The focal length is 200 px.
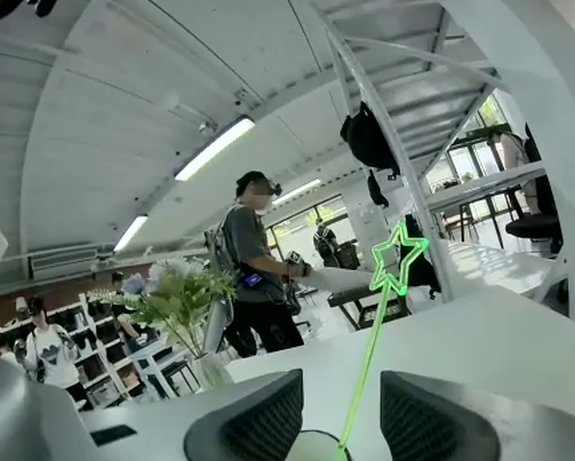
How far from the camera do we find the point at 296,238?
197.05 inches

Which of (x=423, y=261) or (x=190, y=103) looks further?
(x=190, y=103)

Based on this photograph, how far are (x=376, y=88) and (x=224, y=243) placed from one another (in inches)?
41.59

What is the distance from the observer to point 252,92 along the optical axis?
88.54 inches

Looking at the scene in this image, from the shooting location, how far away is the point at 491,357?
0.478 ft

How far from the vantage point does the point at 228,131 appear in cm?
220.7

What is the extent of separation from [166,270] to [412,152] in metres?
1.616

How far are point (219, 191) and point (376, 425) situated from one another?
454.0 centimetres

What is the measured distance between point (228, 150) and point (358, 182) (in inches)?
124.32

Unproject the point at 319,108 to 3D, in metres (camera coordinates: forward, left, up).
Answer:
(2.880, -0.402, 1.831)

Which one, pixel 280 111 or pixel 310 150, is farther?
pixel 310 150

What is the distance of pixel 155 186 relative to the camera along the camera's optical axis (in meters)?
3.211

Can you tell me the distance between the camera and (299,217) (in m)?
5.031

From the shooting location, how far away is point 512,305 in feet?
0.686

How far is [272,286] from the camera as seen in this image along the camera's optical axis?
3.868ft

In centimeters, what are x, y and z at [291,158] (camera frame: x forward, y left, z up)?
(406.1, -4.9, 143.4)

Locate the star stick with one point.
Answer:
(374, 337)
